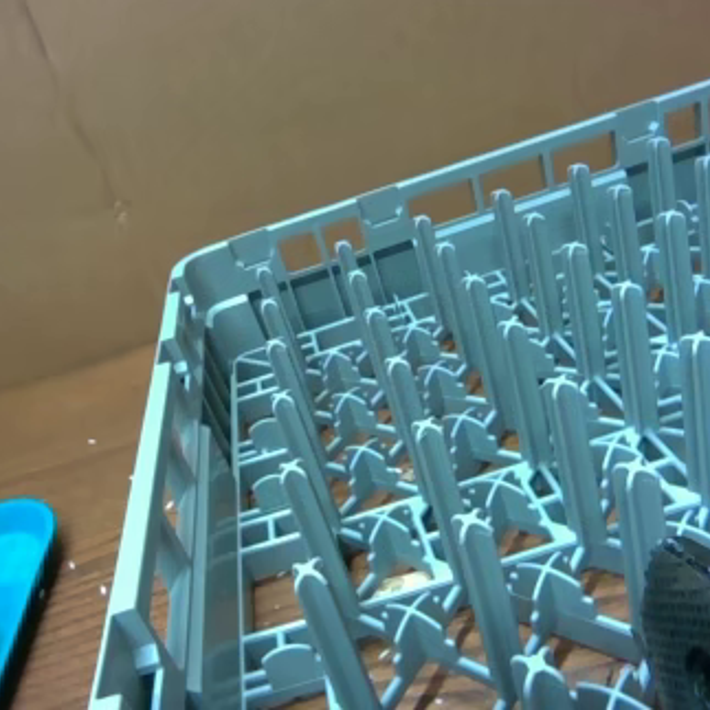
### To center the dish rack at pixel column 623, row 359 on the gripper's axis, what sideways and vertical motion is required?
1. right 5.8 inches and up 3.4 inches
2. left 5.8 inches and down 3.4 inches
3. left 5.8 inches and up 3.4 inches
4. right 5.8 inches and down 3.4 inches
4

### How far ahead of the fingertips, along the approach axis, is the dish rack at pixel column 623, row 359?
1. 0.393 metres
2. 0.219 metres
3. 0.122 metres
2

